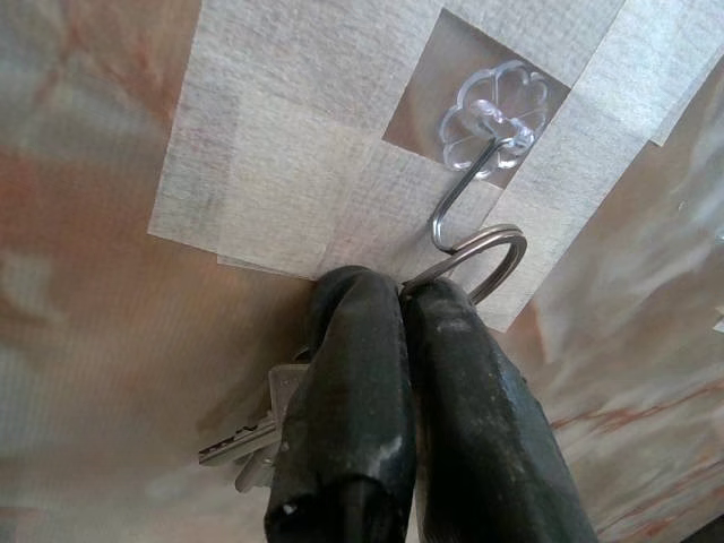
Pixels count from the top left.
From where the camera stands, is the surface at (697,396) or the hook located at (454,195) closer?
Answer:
hook located at (454,195)
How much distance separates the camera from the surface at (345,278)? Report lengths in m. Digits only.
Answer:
0.098
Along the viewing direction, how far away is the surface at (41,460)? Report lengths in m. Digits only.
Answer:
0.104
